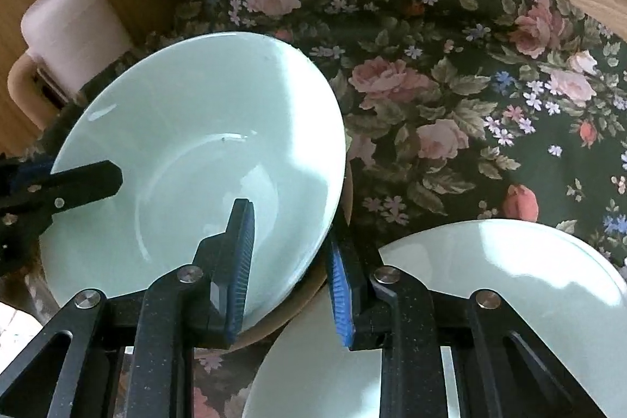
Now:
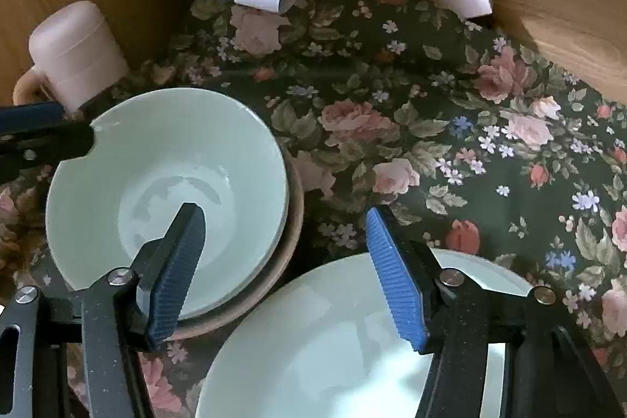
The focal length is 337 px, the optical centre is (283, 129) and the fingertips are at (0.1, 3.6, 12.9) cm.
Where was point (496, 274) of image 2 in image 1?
[563, 242]
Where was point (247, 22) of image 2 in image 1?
out of view
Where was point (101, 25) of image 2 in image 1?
out of view
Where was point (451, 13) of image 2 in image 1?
out of view
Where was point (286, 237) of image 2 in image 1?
[340, 213]
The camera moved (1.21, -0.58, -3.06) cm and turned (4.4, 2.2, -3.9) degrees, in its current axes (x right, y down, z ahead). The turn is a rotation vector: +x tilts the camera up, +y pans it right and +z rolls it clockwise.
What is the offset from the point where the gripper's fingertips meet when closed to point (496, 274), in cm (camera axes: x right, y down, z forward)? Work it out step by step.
Same point in image 1: (563, 242)
Lens distortion: too large to triangulate
Depth ≈ 13.6 cm
Right of the camera ≈ 10.9 cm
Down from the camera ≈ 7.5 cm
From the fingertips = (right, down, depth) − fingertips = (10.9, 7.5, 13.6) − (0.1, 3.6, 12.9) = (10.8, 3.9, 0.7) cm
Between the fingers? no
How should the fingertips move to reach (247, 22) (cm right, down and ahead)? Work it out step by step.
Same point in image 1: out of view, so can't triangulate
Depth ≈ 30.1 cm
Right of the camera ≈ -3.4 cm
Down from the camera ≈ -10.0 cm
From the fingertips = (right, down, depth) − fingertips = (-3.4, -10.0, 30.1) − (0.1, 3.6, 12.9) = (-3.5, -13.6, 17.2) cm
Between the fingers? no
